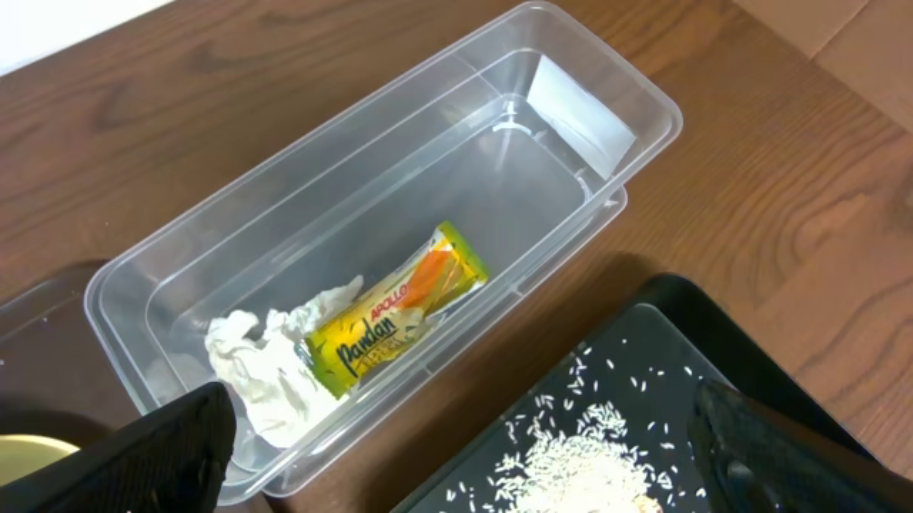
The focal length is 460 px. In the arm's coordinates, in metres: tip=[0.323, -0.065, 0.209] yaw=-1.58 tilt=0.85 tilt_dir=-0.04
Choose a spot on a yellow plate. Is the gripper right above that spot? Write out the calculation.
Yellow plate: at (30, 451)
Where the gripper would land: (443, 451)
Offset right in the picture ≈ -0.236 m
Offset up in the picture ≈ -0.002 m
Picture right, in the arm's axes = (cos(yaw), sin(yaw)) = (cos(-1.58), sin(-1.58)) = (-0.009, -1.000)
Picture up, in the arm's axes = (-sin(yaw), cos(yaw)) = (1.000, -0.009)
Move = offset right × picture right + offset up × picture up = -0.236 × (-0.009, -1.000) + (-0.002) × (1.000, -0.009) = (0.000, 0.236) m
New position = tip + move = (0.323, -0.065) + (0.000, 0.236) = (0.323, 0.171) m
Length of the move = √(0.000² + 0.236²) = 0.236 m
Lined up (within 0.02 m)? 0.236 ≥ 0.02, so no
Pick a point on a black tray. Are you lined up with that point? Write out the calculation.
Black tray: at (674, 335)
Where the gripper would land: (443, 451)
Offset right in the picture ≈ 0.159 m
Offset up in the picture ≈ 0.073 m
Picture right, in the arm's axes = (cos(yaw), sin(yaw)) = (cos(-1.58), sin(-1.58)) = (-0.009, -1.000)
Picture up, in the arm's axes = (-sin(yaw), cos(yaw)) = (1.000, -0.009)
Move = offset right × picture right + offset up × picture up = 0.159 × (-0.009, -1.000) + 0.073 × (1.000, -0.009) = (0.072, -0.160) m
New position = tip + move = (0.323, -0.065) + (0.072, -0.160) = (0.395, -0.225) m
Length of the move = √(0.072² + (-0.160)²) = 0.175 m
Lined up (within 0.02 m)? 0.175 ≥ 0.02, so no
